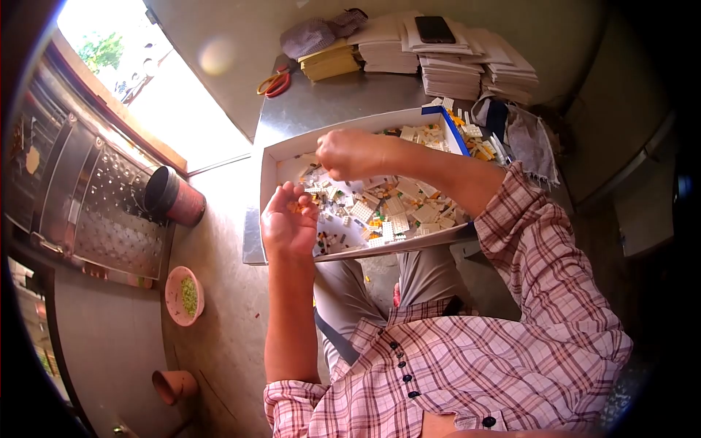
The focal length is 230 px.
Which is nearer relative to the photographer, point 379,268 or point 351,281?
point 351,281

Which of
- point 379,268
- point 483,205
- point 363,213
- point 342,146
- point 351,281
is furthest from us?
point 379,268

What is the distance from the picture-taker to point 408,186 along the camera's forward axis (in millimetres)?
374

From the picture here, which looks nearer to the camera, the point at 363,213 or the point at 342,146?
the point at 342,146

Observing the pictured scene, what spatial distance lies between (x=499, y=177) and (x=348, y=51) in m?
0.47

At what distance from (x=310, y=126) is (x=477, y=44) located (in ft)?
1.48

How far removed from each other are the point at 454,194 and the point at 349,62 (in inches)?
17.86

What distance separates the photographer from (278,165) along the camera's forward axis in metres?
0.45

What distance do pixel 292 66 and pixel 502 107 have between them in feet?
2.03

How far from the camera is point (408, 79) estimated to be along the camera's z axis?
21.02 inches

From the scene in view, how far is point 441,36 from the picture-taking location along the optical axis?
361 millimetres

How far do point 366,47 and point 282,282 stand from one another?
539 millimetres

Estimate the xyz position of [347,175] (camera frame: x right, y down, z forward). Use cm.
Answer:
(-0.2, -4.3, 31.5)

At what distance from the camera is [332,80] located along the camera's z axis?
554 mm

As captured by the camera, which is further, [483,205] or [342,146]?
[342,146]

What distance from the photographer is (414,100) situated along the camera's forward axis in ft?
1.61

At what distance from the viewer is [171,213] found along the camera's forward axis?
1092 millimetres

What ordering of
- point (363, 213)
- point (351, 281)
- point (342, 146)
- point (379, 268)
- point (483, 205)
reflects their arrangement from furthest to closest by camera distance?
point (379, 268)
point (351, 281)
point (363, 213)
point (342, 146)
point (483, 205)

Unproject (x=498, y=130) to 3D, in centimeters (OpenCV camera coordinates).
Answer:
(32.1, -16.2, 38.6)

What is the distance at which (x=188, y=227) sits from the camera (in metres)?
1.31

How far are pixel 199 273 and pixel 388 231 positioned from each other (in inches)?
53.12

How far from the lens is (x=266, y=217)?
29.6 centimetres

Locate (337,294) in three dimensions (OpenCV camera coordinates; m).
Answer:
(-0.028, 0.213, 0.509)
